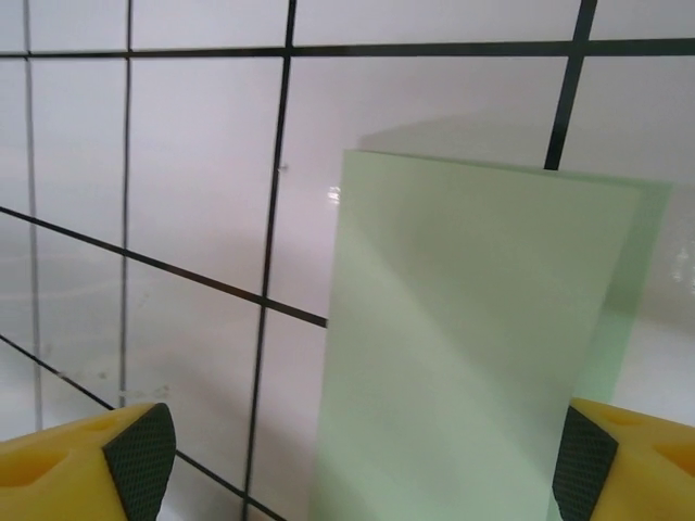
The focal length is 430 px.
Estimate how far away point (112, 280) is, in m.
0.241
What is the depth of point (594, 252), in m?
0.118
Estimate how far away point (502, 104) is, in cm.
12.6
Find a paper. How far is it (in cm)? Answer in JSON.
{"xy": [467, 347], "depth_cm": 14.1}
